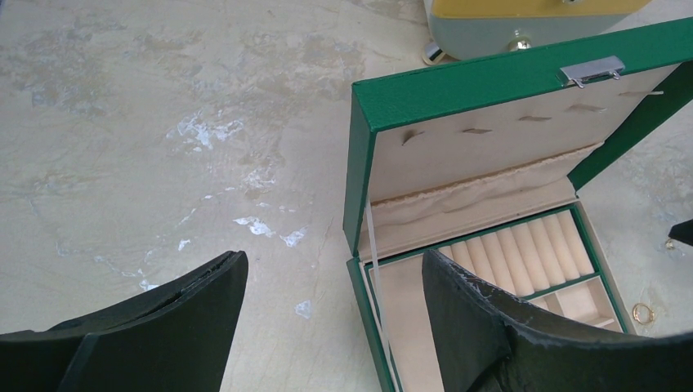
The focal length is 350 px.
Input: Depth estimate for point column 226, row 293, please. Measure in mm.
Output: about 122 millimetres
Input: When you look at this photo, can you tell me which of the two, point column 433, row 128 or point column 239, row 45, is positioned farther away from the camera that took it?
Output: point column 239, row 45
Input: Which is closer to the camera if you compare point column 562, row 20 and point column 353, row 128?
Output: point column 353, row 128
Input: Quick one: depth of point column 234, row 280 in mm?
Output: about 131 millimetres
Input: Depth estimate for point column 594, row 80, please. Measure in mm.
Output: about 166 millimetres
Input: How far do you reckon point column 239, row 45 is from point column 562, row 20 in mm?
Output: about 340 millimetres
